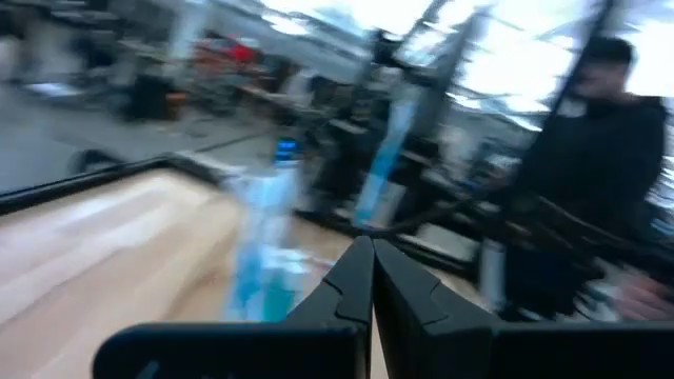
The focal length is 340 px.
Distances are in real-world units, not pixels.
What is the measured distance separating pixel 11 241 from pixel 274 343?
17.67 inches

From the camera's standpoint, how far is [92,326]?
28.7 centimetres

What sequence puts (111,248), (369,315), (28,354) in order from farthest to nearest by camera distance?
1. (111,248)
2. (28,354)
3. (369,315)

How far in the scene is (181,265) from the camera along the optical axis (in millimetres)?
411

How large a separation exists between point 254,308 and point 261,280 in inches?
1.15

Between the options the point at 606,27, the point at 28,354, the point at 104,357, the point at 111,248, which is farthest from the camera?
the point at 606,27

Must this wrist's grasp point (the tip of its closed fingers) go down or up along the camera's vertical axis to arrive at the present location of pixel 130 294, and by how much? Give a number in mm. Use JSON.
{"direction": "down", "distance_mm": 81}

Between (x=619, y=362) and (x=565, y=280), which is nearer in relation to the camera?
(x=619, y=362)

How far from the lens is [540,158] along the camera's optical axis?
69.3cm

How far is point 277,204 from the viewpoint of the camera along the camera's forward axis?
1.021ft

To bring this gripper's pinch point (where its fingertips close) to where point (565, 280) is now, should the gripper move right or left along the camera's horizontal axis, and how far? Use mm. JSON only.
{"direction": "right", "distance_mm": 511}

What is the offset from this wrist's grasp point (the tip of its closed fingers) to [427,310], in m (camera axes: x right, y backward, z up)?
(0.006, 0.047, -0.002)

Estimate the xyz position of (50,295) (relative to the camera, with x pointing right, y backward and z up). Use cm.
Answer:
(-25.8, -30.0, -9.0)

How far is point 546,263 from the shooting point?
782mm

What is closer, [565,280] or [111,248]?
[111,248]

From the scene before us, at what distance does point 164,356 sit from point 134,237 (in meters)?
0.465

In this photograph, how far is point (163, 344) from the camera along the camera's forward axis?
0.116ft

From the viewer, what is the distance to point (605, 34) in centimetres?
59.3

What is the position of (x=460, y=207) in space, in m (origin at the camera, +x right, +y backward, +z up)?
(0.277, -0.783, -0.032)

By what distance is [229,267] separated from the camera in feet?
1.460

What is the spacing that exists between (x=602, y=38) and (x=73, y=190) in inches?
35.14

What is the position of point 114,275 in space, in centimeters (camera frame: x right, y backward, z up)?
(-23.5, -35.2, -8.5)

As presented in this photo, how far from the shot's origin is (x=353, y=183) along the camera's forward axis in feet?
2.348

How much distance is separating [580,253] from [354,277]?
2.913ft

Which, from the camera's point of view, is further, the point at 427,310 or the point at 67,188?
the point at 67,188

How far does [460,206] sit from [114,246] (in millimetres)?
666

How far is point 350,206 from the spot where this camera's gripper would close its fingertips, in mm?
609
